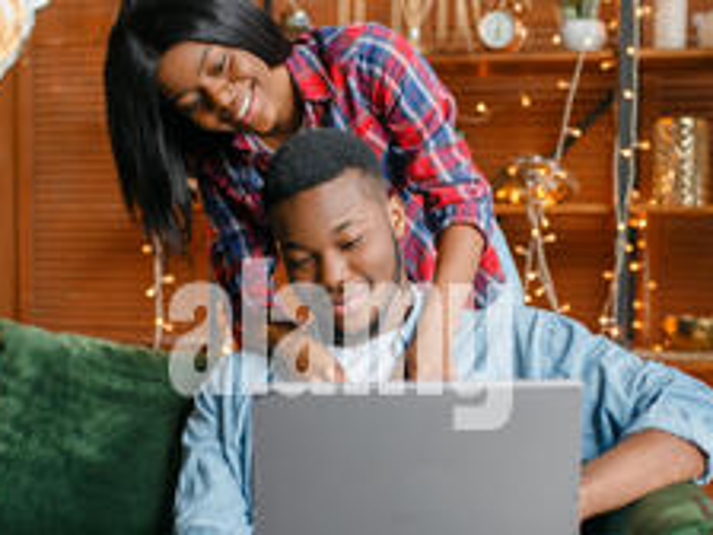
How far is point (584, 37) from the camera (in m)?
2.92
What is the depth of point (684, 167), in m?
2.93
